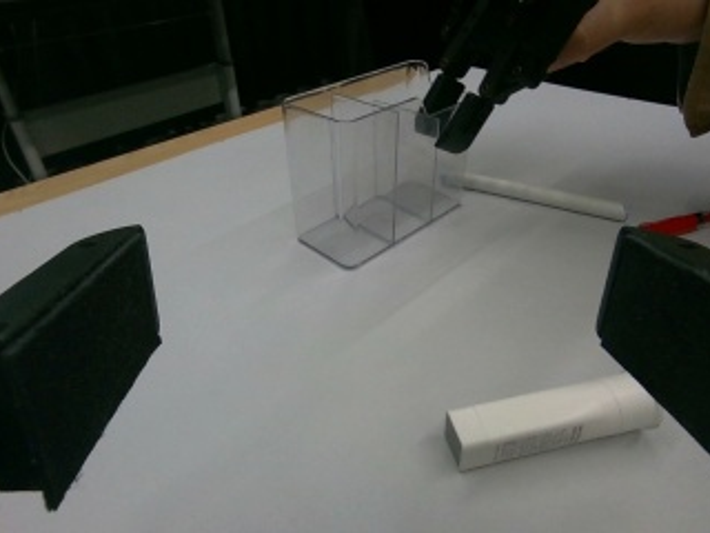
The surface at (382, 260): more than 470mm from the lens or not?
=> no
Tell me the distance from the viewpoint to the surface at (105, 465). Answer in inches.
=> about 8.5in
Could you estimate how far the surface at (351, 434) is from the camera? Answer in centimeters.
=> about 22.4cm
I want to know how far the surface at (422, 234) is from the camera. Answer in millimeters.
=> about 360mm
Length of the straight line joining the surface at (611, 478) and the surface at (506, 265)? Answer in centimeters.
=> about 15.1cm
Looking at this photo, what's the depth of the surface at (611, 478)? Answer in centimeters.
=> about 20.3cm
